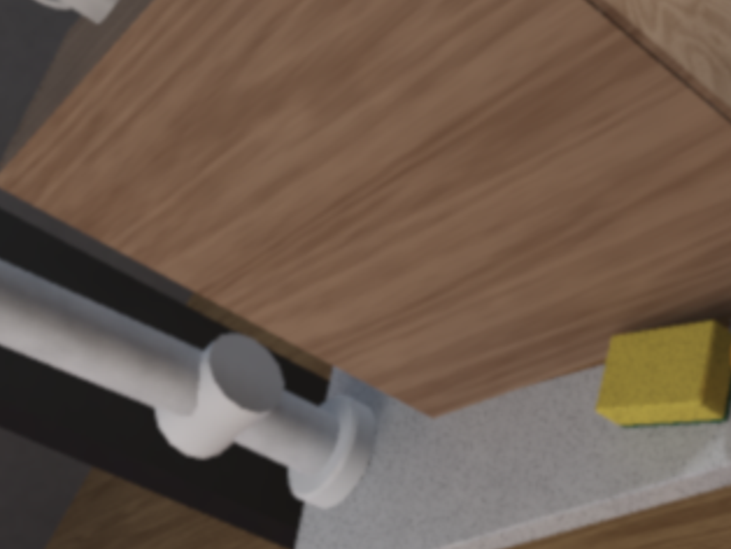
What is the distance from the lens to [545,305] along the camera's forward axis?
2.799 ft

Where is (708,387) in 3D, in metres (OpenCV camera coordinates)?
(0.253, 0.083, 0.754)

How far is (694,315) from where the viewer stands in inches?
32.32

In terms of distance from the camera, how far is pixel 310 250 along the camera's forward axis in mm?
853

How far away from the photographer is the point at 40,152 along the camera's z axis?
81.2 centimetres

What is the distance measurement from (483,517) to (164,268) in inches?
14.36

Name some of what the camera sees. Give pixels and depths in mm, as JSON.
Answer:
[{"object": "sponge", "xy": [669, 378], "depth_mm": 781}]

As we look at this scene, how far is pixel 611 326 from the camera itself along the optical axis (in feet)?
2.822

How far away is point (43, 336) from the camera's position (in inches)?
38.70

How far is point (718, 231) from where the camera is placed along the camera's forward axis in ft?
2.385

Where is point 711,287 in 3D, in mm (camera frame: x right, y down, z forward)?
(266, 10, 785)

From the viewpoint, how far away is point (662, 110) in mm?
638
